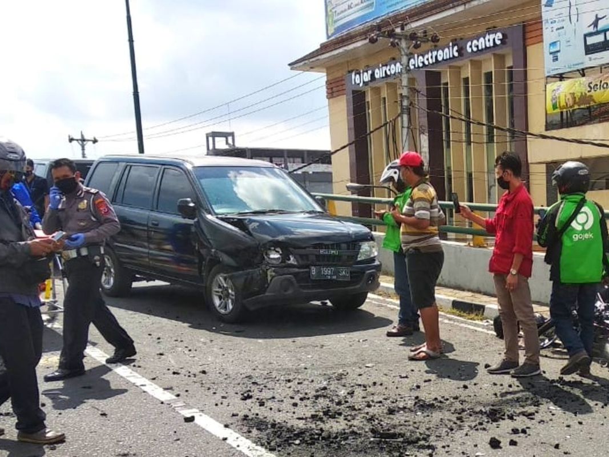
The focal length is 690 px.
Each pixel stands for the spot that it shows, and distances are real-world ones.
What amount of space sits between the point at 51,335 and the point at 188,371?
7.54ft

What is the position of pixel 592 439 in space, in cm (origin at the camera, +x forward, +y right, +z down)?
(418, 175, 129)

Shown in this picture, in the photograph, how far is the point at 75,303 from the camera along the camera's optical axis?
229 inches

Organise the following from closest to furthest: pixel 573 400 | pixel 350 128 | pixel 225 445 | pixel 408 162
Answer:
pixel 225 445 → pixel 573 400 → pixel 408 162 → pixel 350 128

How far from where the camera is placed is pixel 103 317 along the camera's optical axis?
20.1 ft

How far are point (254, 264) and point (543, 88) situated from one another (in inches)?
596

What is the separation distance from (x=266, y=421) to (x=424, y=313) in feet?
7.08

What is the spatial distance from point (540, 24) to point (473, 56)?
8.94ft

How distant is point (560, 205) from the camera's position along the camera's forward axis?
18.6 feet

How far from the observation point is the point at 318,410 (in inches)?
189

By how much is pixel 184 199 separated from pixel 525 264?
4004 mm

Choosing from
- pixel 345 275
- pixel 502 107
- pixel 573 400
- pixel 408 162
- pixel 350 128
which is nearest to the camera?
pixel 573 400

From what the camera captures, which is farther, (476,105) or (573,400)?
(476,105)

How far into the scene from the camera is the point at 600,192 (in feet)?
63.9

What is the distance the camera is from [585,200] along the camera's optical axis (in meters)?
5.60

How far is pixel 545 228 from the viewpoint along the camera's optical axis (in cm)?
572

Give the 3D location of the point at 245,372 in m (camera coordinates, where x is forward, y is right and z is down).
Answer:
(5.79, -0.50, 1.21)

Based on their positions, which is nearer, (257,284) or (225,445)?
(225,445)

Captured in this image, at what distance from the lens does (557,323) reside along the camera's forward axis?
222 inches

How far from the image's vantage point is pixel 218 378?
563cm

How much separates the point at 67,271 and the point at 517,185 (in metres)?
3.82

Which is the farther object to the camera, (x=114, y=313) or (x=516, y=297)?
(x=114, y=313)

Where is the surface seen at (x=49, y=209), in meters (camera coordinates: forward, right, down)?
(6.17, -2.27, -0.17)
